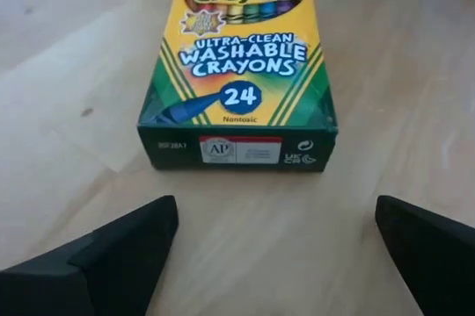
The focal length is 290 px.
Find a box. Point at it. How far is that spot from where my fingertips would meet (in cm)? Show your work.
Where the fingertips would meet: at (277, 210), depth ≈ 11.0 cm
Box: at (237, 113), depth ≈ 10.1 cm
Forward = object depth - fingertip depth = 10.1 - 11.0 = -0.9 cm
Right of the fingertips ≈ -1.5 cm
Down from the fingertips ≈ -3.6 cm
Distance = sqrt(forward^2 + right^2 + down^2) = sqrt((-0.9)^2 + (-1.5)^2 + (-3.6)^2) = 4.0 cm
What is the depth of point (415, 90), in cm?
15.1
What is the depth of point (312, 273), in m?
0.101
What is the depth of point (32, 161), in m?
0.118
